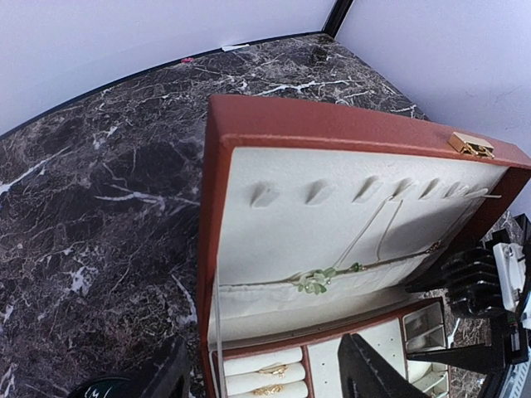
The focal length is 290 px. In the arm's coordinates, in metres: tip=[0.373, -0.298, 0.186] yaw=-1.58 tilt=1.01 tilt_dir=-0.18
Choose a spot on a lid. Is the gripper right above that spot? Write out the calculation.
Lid: at (316, 186)
Spot straight below the gripper: (227, 355)
Gap right in the picture ≈ 0.020 m
Gap up in the picture ≈ 0.066 m
Picture right, in the arm's axes = (cos(yaw), sin(yaw)) = (cos(-1.58), sin(-1.58)) = (-0.009, -1.000)
Picture up, in the arm's axes = (-sin(yaw), cos(yaw)) = (1.000, -0.009)
Move = gap right * picture right + gap up * picture up = 0.020 * (-0.009, -1.000) + 0.066 * (1.000, -0.009) = (0.066, -0.021) m
New position = tip + move = (0.373, -0.298) + (0.066, -0.021) = (0.439, -0.319) m
Distance to move = sqrt(0.066^2 + (-0.021)^2) = 0.069 m
Lined up (within 0.02 m)? 0.069 >= 0.02, so no
